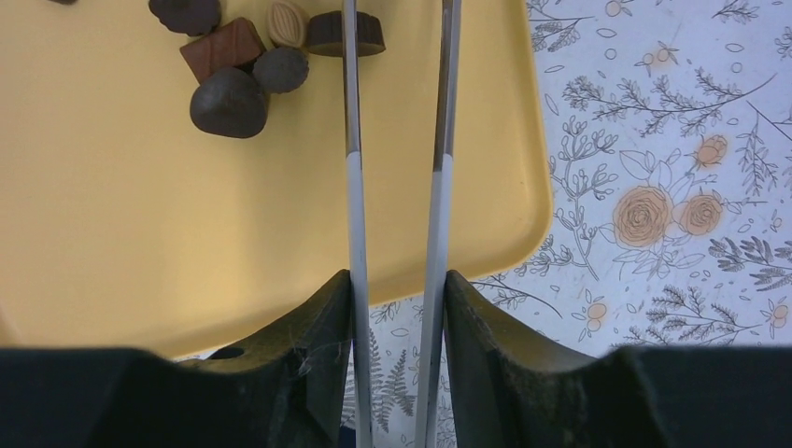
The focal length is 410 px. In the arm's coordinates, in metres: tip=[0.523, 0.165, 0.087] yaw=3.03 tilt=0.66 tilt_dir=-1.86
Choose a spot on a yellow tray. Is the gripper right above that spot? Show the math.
Yellow tray: at (174, 224)
Going straight down, the gripper lands at: (380, 229)
Offset right in the picture ≈ -0.109 m
Offset up in the picture ≈ 0.007 m
Picture right, in the arm's axes = (cos(yaw), sin(yaw)) = (cos(3.03), sin(3.03)) = (-0.994, 0.111)
Picture up, in the arm's axes = (-sin(yaw), cos(yaw)) = (-0.111, -0.994)
Move = offset right × picture right + offset up × picture up = -0.109 × (-0.994, 0.111) + 0.007 × (-0.111, -0.994) = (0.108, -0.019) m
Goal = tip + move = (0.523, 0.165) + (0.108, -0.019) = (0.631, 0.146) m
Length of the move = √(0.108² + (-0.019)²) = 0.110 m
Lined up (within 0.02 m)? 0.110 ≥ 0.02, so no
